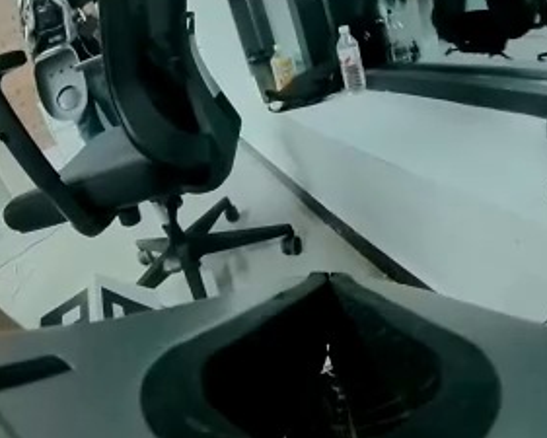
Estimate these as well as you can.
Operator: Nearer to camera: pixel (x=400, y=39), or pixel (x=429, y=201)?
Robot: pixel (x=429, y=201)
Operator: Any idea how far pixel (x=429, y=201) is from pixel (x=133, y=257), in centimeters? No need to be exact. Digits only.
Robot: 122
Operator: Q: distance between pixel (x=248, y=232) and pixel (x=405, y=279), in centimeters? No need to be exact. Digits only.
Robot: 49
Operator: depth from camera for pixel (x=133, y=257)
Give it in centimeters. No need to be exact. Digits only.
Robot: 129
